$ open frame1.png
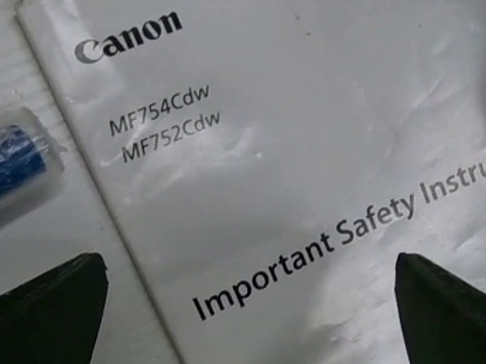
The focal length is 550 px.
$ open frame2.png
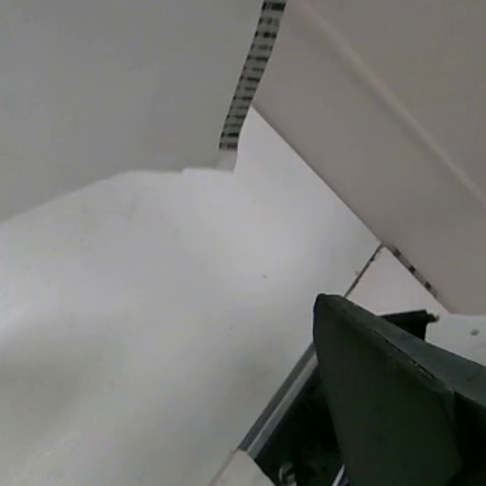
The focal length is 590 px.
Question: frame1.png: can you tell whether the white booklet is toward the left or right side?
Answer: right

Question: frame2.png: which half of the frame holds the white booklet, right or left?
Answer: left

